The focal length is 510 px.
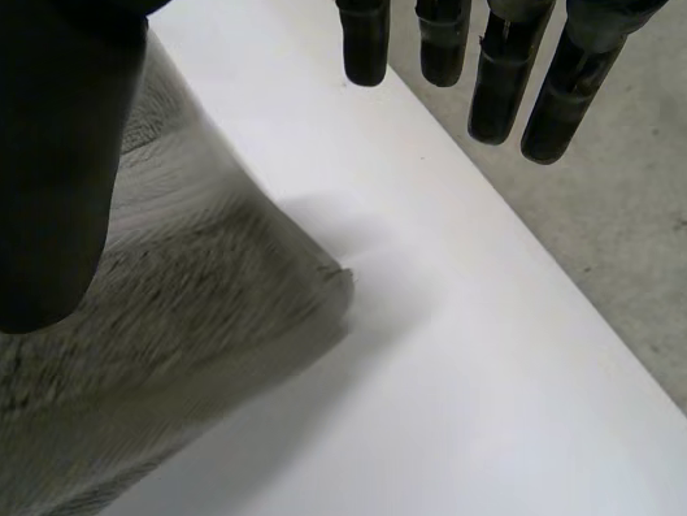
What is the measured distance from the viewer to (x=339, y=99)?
412mm

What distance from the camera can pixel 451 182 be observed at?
0.458 metres

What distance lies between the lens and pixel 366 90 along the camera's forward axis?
467mm

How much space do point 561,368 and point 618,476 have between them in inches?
3.02

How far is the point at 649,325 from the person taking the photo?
0.479m

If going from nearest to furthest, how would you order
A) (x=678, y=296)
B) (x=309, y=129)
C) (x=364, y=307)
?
(x=364, y=307)
(x=309, y=129)
(x=678, y=296)

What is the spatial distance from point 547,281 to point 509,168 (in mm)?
128

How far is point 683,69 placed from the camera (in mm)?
425

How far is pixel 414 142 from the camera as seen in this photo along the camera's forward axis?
0.463 meters

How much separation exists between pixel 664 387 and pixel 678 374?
0.060 ft

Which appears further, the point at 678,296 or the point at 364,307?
the point at 678,296

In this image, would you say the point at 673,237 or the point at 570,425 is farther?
the point at 673,237

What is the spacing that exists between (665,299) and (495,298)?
21.2 cm

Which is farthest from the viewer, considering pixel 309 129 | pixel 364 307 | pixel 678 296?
pixel 678 296

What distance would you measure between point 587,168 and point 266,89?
12.31 inches

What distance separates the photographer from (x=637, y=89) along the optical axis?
446mm

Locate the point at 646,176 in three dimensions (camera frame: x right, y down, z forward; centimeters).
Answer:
(27.1, -7.3, 45.6)

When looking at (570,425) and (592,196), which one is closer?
(570,425)

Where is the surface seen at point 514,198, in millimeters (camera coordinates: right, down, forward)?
(174, -61, 520)

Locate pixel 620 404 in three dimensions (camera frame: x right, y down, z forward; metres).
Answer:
(0.214, 0.113, 0.390)

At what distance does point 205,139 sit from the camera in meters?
0.262

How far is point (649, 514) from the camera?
313 millimetres

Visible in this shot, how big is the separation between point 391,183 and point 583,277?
0.247 metres
